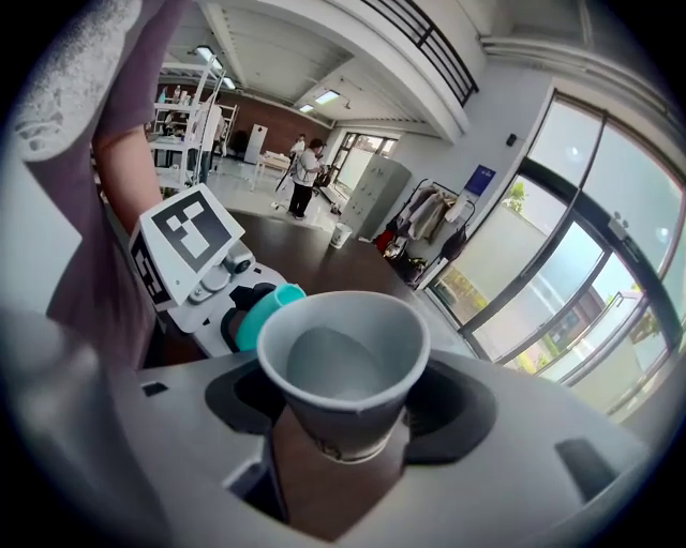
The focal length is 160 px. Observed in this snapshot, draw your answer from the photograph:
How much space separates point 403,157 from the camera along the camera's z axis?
2.78 m

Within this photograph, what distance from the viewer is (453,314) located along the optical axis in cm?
219.7

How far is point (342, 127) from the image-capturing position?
4.98 metres

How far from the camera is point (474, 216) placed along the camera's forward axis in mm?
1789

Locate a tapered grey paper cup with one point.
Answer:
(343, 369)

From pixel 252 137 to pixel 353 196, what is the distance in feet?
16.09

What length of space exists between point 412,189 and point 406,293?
2.65 m

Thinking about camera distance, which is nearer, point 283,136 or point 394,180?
point 394,180

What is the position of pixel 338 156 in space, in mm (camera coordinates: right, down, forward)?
(-306, -4332, 5570)

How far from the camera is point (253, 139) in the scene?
4.51m

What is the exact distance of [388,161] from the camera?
2.60 meters

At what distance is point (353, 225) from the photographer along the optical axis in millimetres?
3338

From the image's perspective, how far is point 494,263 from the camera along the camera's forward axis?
1.77 metres

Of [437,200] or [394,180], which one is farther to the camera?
[394,180]

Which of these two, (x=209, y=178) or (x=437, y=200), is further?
(x=209, y=178)

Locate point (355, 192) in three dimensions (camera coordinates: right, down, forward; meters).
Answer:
(0.204, -1.663, 3.353)

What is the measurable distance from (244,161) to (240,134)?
111.7 centimetres

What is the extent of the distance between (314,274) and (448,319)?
8.459 ft
